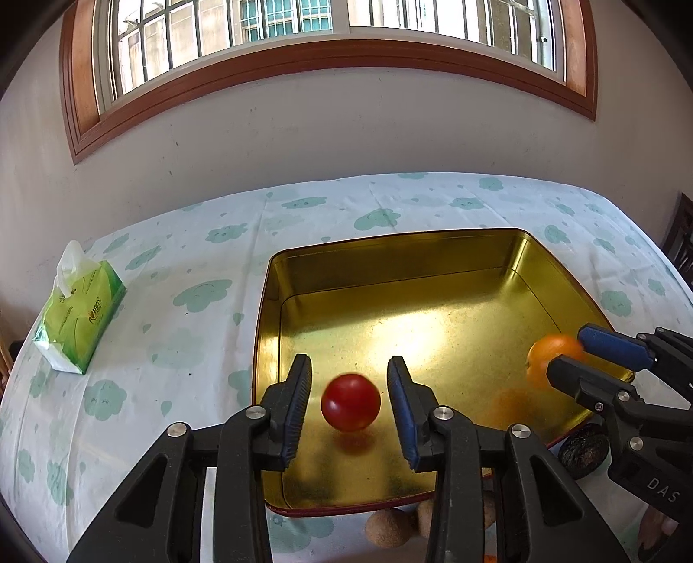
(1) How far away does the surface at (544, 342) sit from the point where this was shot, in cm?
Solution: 14.0 cm
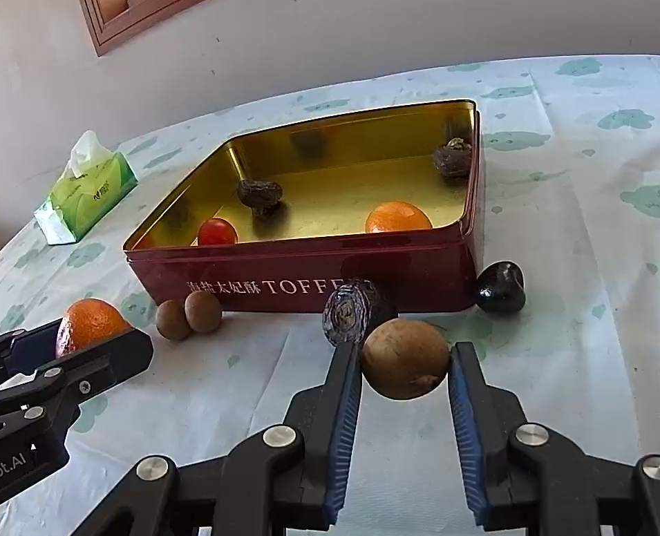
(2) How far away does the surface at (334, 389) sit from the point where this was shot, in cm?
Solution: 9.9 cm
